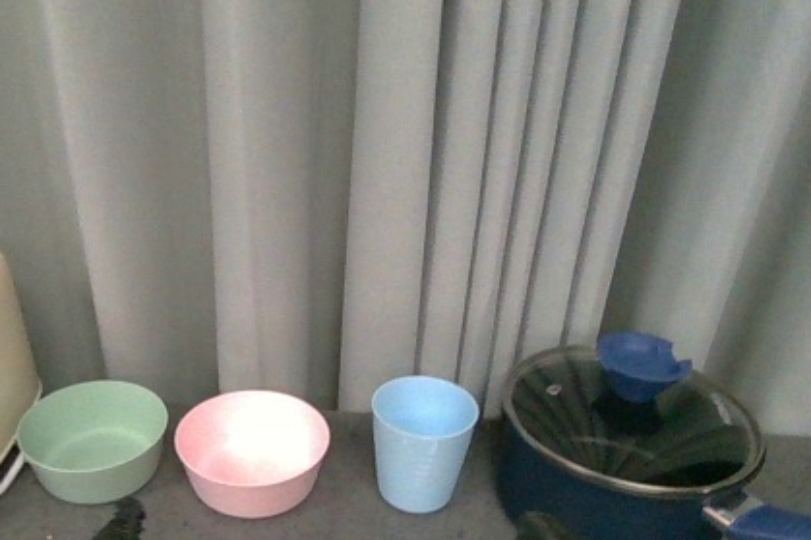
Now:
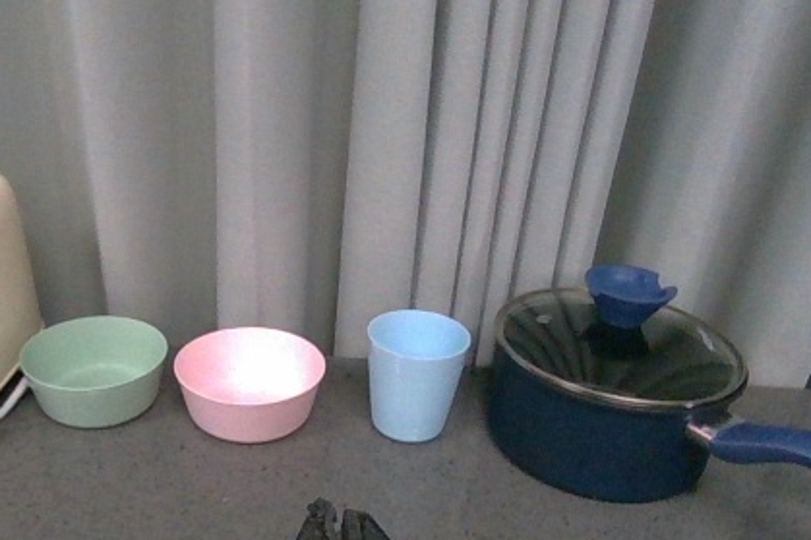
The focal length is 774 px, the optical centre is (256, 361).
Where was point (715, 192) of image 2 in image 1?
[729, 248]
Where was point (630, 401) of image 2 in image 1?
[643, 488]
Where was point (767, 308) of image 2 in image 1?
[783, 357]
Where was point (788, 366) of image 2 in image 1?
[805, 415]
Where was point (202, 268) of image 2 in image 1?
[201, 323]
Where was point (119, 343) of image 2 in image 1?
[118, 407]
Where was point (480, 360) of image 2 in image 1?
[488, 414]
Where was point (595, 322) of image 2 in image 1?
[607, 392]
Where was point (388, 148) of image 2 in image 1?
[389, 210]
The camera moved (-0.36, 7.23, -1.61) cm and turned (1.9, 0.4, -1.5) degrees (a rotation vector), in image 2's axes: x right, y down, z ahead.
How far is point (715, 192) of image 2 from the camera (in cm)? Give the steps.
In image 1: (729, 248)
Lens distortion: small
With the camera's turn undone = (729, 248) rotated by (-1.9, -0.4, 1.5) degrees = (722, 287)
Shift in y = 287 − 192 = 95 px
Pixels from centre = 287 − 361 = -74 px
Depth = (focal length × move down − pixels from centre × move ahead) ÷ shift = (774 × 7.23 − (-74) × (-1.61)) ÷ 95 = (5596.02 − 119.14) ÷ 95 = 5476.88 ÷ 95 = 57.7 cm
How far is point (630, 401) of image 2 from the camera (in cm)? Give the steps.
In image 1: (643, 488)
Lens distortion: small
With the camera's turn undone = (643, 488) rotated by (-1.9, -0.4, 1.5) degrees = (635, 524)
Shift in y = 524 − 401 = 123 px
Pixels from centre = 524 − 361 = 163 px
Depth = (focal length × move down − pixels from centre × move ahead) ÷ shift = (774 × 7.23 − 163 × (-1.61)) ÷ 123 = (5596.02 − (-262.43)) ÷ 123 = 5858.45 ÷ 123 = 47.6 cm
